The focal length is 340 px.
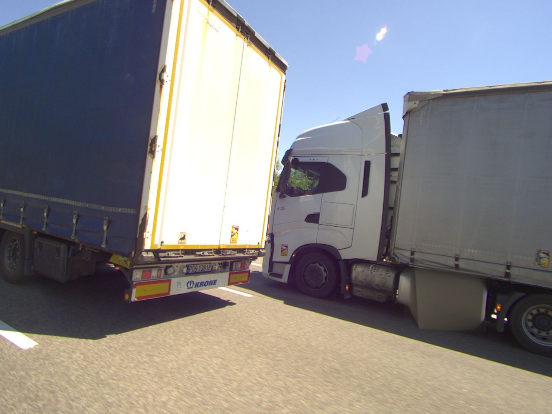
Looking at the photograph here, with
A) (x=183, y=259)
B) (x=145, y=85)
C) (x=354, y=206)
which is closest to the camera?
(x=183, y=259)

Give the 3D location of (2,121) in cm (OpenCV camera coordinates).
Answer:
(-446, -134, 544)

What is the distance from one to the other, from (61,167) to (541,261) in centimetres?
700

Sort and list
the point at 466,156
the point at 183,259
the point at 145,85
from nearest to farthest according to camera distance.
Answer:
the point at 183,259 → the point at 145,85 → the point at 466,156

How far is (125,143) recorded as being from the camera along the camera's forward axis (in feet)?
12.5

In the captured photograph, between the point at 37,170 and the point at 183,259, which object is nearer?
the point at 183,259

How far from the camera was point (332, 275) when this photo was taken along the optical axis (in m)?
6.95

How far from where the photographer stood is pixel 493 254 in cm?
555

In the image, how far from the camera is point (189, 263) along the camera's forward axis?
3.14 metres

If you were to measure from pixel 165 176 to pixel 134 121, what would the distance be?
0.84m

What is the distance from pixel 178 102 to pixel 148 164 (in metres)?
0.71

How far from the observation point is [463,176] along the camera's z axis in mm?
5880

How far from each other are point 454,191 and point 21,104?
23.3ft

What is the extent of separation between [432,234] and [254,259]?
12.5 feet

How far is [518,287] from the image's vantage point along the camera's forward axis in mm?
6031

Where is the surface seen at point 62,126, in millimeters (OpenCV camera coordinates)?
(-2857, -1033, 4485)

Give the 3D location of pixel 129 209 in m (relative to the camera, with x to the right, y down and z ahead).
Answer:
(-1.60, 0.03, 3.67)

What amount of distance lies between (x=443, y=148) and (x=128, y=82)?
5.17 m

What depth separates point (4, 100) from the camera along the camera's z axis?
546 centimetres

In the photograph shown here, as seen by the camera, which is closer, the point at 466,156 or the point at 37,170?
the point at 37,170

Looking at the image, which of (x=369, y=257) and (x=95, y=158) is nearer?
(x=95, y=158)

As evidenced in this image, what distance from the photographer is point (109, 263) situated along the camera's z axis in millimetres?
3884

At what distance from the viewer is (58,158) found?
14.7ft
